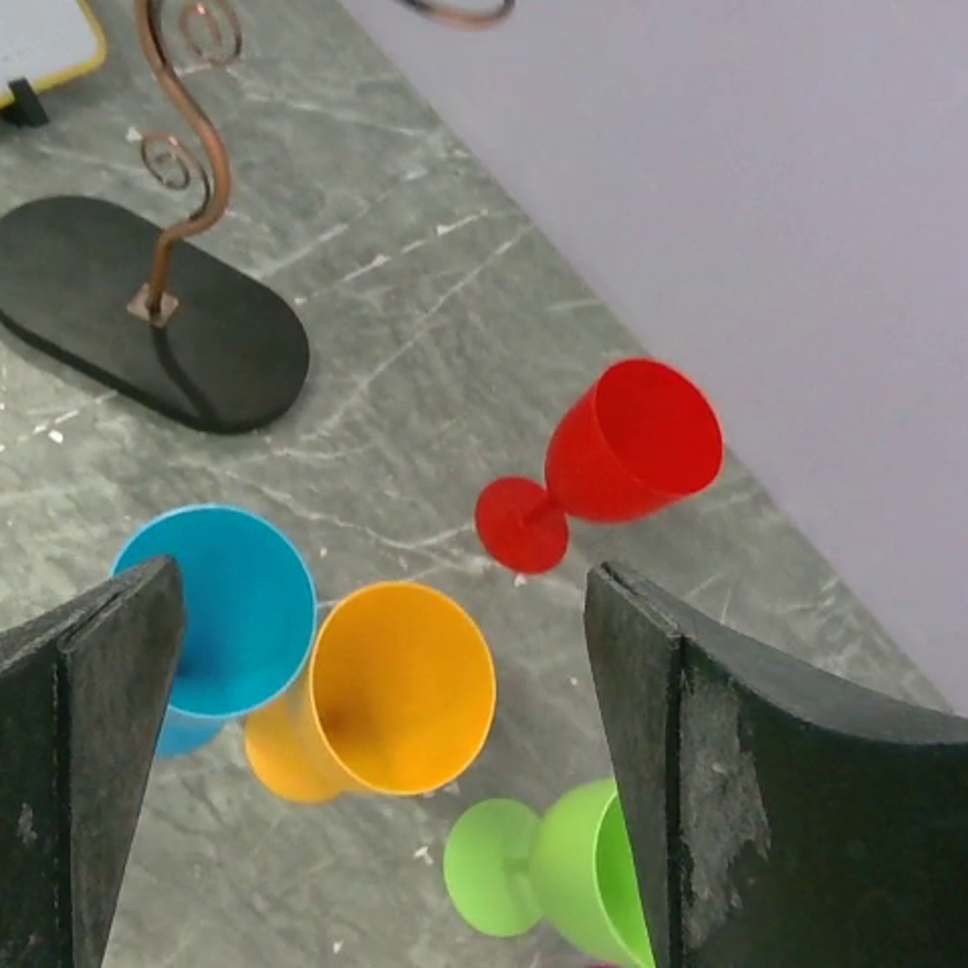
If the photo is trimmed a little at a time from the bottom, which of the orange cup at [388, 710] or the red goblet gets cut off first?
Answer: the orange cup
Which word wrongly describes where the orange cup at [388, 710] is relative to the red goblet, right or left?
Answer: right
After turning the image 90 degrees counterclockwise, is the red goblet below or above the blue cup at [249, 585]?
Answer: above
